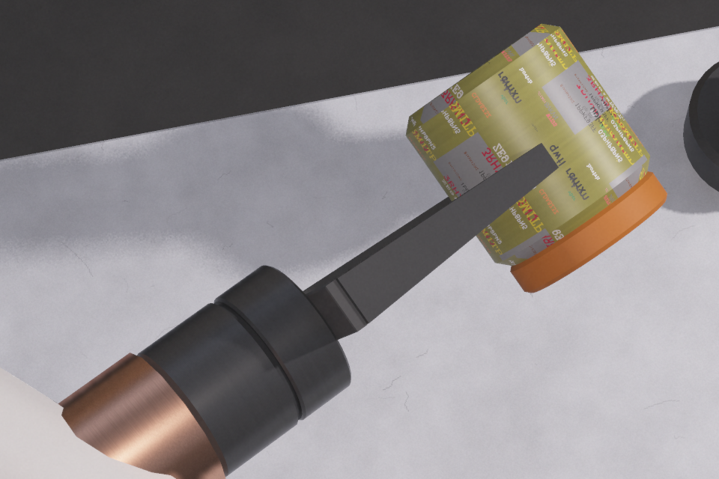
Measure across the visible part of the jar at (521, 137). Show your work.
Actual size ≈ 9.5 cm
Edges: (474, 69), (602, 251)
Size in pixels = √((602 − 474)² + (251 − 69)²) = 223 px
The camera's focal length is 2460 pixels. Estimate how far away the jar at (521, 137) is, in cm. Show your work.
Distance = focal length × actual size ÷ size in pixels = 2460 × 9.5 ÷ 223 = 104.8 cm
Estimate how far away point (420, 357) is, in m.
1.30
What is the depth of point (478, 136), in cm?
104.8
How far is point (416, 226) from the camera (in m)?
1.01
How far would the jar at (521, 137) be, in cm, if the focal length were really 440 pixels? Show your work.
Distance = focal length × actual size ÷ size in pixels = 440 × 9.5 ÷ 223 = 18.7 cm
